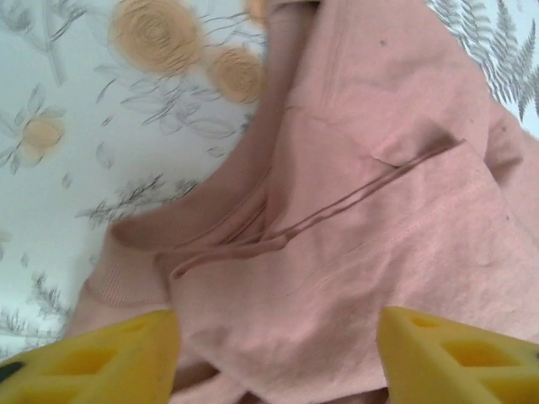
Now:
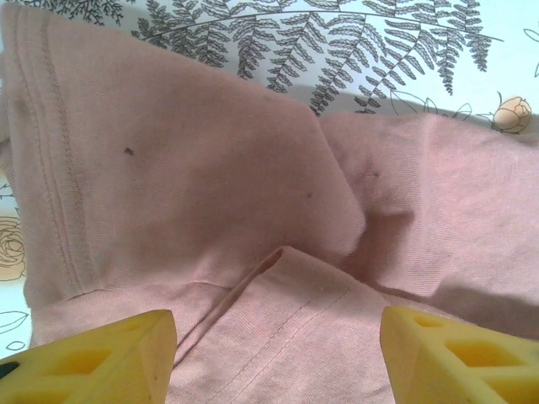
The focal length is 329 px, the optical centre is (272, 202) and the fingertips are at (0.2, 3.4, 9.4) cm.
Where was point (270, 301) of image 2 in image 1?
[430, 180]
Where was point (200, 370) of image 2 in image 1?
[359, 220]
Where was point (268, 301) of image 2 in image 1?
[429, 179]
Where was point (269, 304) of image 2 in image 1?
[429, 181]
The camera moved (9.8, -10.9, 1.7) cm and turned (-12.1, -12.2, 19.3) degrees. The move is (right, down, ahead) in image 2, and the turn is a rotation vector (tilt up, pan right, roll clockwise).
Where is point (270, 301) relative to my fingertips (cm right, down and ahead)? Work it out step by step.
In image 1: (430, 180)
Lens distortion: small
With the camera's turn undone = (430, 180) rotated by (12.1, 12.2, -19.3) degrees = (506, 25)
Shift in y = 25 - 301 = -276 px
Pixels from centre = 25 - 202 = -177 px
Depth = (focal length × move down - pixels from centre × move ahead) / shift = (329 × (-10.9) - (-177) × 1.7) / (-276) = (-3586.1 - (-300.9)) / (-276) = -3285.2 / (-276) = 11.9 cm
Right of the camera = (x - centre x) × depth / focal length = (270 - 272) × 11.9 / 329 = -0.1 cm
Down from the camera = (y - centre y) × depth / focal length = (301 - 202) × 11.9 / 329 = 3.6 cm
Offset = (right, down, depth) - fingertips = (-0.1, 3.6, 11.9) - (0.2, 3.4, 9.4) = (-0.3, 0.2, 2.5) cm
Between the fingers? no
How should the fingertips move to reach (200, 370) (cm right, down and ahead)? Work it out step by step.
In image 1: (359, 220)
Lens distortion: small
With the camera's turn undone = (359, 220) rotated by (12.1, 12.2, -19.3) degrees = (430, 104)
Shift in y = 104 - 370 = -266 px
Pixels from centre = 104 - 202 = -98 px
Depth = (focal length × move down - pixels from centre × move ahead) / shift = (329 × (-10.9) - (-98) × 1.7) / (-266) = (-3586.1 - (-166.6)) / (-266) = -3419.5 / (-266) = 12.9 cm
Right of the camera = (x - centre x) × depth / focal length = (200 - 272) × 12.9 / 329 = -2.8 cm
Down from the camera = (y - centre y) × depth / focal length = (370 - 202) × 12.9 / 329 = 6.6 cm
Offset = (right, down, depth) - fingertips = (-2.8, 6.6, 12.9) - (0.2, 3.4, 9.4) = (-3.0, 3.2, 3.5) cm
Between the fingers? no
